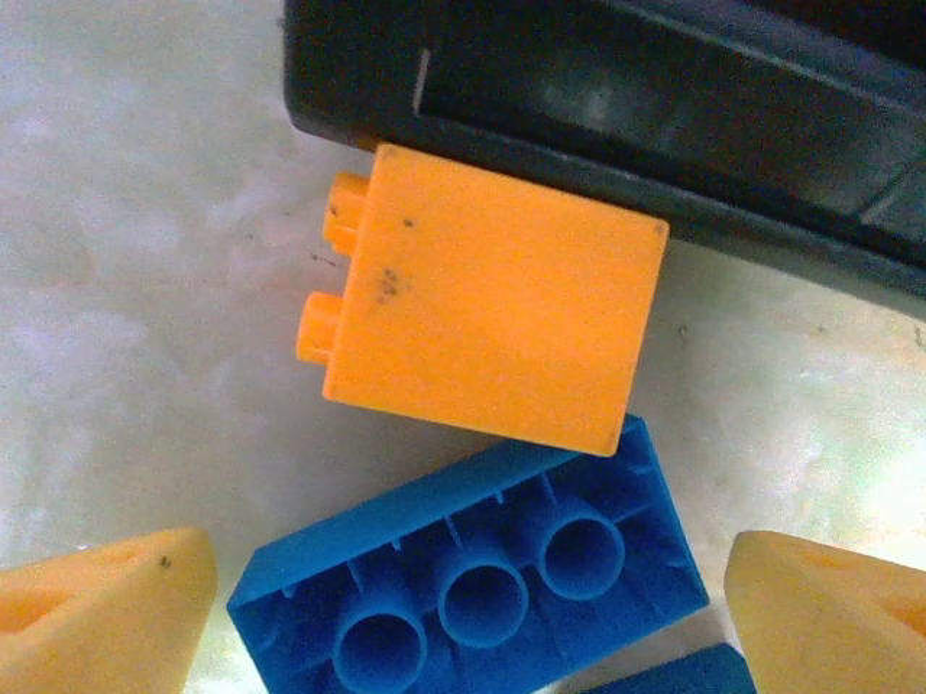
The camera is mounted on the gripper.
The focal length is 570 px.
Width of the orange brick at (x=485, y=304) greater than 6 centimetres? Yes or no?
No.

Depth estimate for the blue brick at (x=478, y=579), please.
8.2 centimetres.

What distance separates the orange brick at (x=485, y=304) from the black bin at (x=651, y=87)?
3.1 centimetres.

